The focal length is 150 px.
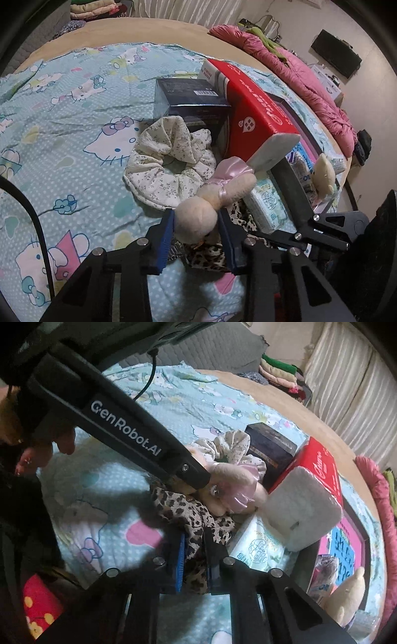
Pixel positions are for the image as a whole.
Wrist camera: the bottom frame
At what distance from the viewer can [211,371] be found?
2.267 ft

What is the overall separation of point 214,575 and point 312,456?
14.6cm

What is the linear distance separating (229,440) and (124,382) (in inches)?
14.57

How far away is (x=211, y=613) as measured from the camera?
0.093 m

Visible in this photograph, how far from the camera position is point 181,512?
0.378 ft

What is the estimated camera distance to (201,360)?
0.664m

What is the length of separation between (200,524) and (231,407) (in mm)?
358

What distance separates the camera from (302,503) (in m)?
0.117

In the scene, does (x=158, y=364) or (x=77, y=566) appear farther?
(x=158, y=364)

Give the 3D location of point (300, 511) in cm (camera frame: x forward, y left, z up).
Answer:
(12.1, -10.0, -1.9)

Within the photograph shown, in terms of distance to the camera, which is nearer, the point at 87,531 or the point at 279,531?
the point at 87,531

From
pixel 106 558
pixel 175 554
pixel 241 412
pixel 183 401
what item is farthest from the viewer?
pixel 241 412

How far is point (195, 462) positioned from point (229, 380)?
2.541ft

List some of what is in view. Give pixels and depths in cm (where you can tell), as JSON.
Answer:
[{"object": "dark-framed pink tray", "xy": [347, 532]}, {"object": "plush toy", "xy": [228, 472], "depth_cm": 12.0}]

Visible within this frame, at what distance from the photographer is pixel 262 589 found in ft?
0.205

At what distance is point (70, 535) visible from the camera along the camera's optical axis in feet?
0.343

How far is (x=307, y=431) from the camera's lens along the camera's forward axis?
0.474 metres

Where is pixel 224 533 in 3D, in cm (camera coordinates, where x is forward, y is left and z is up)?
(13.1, -2.5, -3.7)
